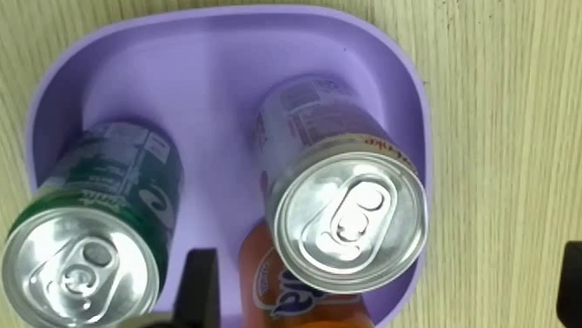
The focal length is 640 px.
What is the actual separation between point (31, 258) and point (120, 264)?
29mm

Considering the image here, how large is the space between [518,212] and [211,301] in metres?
0.253

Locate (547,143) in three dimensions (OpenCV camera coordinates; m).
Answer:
(0.130, -0.010, 0.331)

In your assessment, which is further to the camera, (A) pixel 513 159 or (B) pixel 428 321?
(B) pixel 428 321

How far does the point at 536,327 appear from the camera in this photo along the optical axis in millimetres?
374

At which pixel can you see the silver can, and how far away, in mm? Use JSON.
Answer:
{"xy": [351, 223], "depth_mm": 217}

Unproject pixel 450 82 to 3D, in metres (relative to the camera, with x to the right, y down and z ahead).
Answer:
(0.077, -0.039, 0.314)

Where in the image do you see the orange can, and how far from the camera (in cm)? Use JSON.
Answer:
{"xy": [300, 318], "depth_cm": 23.9}

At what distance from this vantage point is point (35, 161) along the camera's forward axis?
0.908 ft

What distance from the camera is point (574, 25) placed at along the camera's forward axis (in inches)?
12.20

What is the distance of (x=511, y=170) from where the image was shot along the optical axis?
1.099ft

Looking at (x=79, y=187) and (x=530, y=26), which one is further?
(x=530, y=26)

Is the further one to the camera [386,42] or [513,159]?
[513,159]

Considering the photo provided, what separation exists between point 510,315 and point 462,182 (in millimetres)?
94

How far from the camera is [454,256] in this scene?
0.350 m

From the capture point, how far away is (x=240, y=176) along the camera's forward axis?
32.0 centimetres

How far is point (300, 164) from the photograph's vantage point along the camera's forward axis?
0.705 feet

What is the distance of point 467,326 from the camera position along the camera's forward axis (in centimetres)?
37.0

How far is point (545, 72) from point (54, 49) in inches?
9.15
